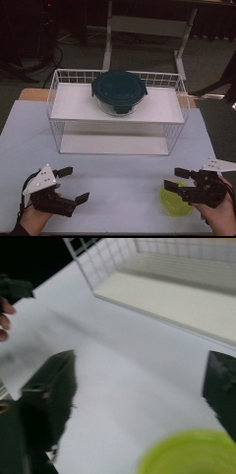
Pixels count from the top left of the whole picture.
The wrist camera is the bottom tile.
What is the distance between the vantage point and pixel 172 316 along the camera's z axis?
1.072 ft

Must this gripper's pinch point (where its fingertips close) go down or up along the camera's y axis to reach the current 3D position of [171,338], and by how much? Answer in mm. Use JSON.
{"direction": "up", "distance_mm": 32}

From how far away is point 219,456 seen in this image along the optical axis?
152 millimetres

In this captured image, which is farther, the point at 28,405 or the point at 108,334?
the point at 108,334

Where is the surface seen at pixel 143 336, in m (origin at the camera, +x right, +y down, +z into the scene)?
(0.040, -0.031, 0.341)

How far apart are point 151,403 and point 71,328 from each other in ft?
0.77

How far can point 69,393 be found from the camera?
90mm

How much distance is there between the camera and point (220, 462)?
0.15 m

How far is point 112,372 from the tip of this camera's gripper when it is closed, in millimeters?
206

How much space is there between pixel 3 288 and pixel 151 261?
0.29 meters

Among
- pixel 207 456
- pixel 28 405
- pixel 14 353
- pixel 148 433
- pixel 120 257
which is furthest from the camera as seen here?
pixel 120 257

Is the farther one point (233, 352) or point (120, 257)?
point (120, 257)

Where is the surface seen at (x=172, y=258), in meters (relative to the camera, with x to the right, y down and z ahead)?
(0.110, -0.197, 0.428)

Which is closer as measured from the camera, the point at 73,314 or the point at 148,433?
the point at 148,433

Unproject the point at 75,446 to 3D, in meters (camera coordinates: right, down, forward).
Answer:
(-0.053, 0.112, 0.263)

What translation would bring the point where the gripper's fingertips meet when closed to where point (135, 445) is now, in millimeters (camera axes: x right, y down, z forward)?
(10, 94, 127)

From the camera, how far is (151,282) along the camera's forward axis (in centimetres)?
40.1

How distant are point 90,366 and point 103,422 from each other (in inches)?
3.93

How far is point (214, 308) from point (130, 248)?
0.34 meters

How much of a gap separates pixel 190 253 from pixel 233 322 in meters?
0.22

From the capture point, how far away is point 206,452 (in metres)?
0.16

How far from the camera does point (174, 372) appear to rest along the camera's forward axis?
0.28m

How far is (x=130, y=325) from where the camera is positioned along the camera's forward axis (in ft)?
1.21

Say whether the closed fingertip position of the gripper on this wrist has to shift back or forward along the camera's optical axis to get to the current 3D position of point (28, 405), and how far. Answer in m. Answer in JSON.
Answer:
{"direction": "back", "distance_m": 0.043}

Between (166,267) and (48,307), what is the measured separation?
0.926 ft

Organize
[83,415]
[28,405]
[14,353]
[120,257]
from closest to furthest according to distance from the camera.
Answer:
[28,405] → [83,415] → [14,353] → [120,257]

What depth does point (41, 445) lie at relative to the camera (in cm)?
7.5
